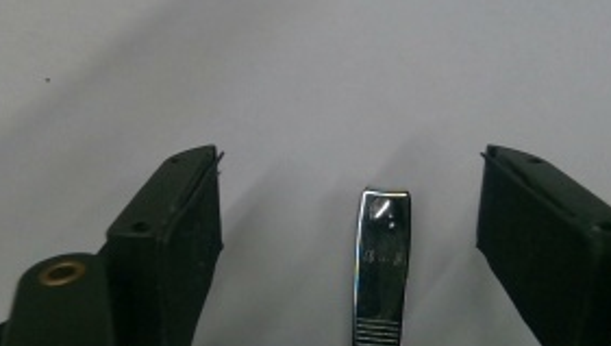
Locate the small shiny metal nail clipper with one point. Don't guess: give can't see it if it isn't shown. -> (379,292)
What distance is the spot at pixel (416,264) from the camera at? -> 0.113 m, roughly.
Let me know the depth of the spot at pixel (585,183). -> Its depth is about 0.122 m.
